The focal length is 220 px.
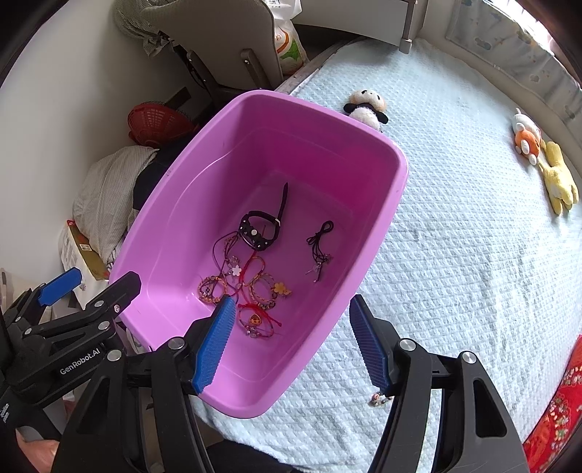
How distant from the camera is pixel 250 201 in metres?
0.418

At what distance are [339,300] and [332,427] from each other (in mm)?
313

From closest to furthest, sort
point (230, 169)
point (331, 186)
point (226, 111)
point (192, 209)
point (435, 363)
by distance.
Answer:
point (435, 363) → point (226, 111) → point (192, 209) → point (230, 169) → point (331, 186)

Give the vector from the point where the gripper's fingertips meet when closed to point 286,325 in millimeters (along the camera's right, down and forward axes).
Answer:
(-10, 95, 237)

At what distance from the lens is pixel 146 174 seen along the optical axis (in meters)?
0.578

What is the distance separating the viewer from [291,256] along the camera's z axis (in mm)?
391

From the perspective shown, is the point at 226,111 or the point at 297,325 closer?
the point at 226,111

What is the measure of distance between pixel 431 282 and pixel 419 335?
10.1 centimetres

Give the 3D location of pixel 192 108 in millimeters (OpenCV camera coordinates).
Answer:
(-596, -838, 1053)

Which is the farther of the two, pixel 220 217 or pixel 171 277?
pixel 220 217

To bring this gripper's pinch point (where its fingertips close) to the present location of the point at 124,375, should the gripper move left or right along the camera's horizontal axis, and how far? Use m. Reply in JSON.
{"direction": "left", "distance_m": 0.066}

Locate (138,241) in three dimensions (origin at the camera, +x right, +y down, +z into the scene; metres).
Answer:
(-0.196, -0.009, 0.238)

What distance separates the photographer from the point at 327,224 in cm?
39.8

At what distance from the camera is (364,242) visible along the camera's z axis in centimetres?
20.5

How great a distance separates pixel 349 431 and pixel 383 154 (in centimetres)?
46.3

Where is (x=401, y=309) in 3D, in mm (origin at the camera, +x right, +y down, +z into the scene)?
(193, 108, 353)

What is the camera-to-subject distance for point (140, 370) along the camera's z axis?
65mm

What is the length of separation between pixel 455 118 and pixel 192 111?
4.344ft

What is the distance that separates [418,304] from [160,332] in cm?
41.1

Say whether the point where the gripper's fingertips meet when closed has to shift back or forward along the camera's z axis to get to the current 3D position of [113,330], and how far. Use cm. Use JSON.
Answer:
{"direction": "back", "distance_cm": 5.2}

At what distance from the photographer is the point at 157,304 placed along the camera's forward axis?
28.3 centimetres

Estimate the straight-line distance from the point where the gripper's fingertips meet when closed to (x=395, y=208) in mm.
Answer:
151

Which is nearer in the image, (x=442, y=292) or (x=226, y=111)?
(x=226, y=111)

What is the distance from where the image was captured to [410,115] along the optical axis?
0.432 meters

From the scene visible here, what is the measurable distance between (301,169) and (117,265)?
1.077 ft

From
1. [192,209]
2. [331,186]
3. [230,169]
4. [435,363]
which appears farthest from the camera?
[331,186]

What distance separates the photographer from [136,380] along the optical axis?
0.062 meters
